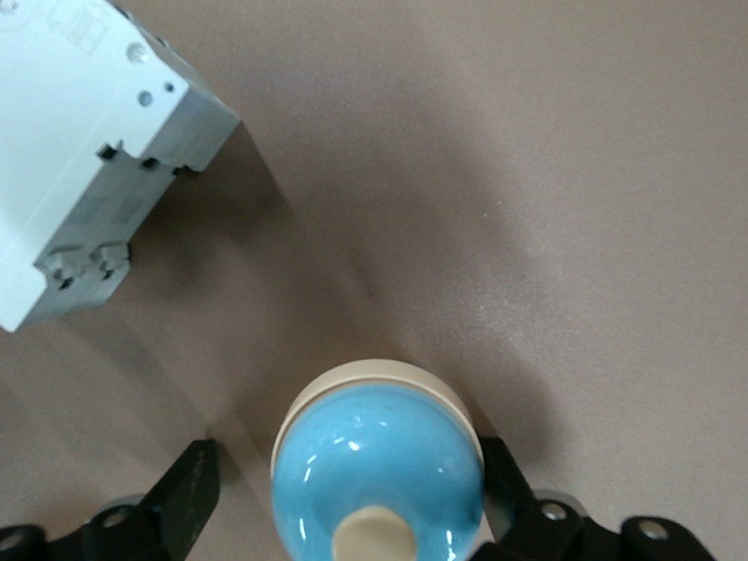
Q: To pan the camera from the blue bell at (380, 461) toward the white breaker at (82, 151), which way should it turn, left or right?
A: left
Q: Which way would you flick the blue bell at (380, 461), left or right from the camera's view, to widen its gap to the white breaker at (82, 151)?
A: right
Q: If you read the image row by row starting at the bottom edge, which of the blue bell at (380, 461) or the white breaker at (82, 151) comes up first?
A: the blue bell
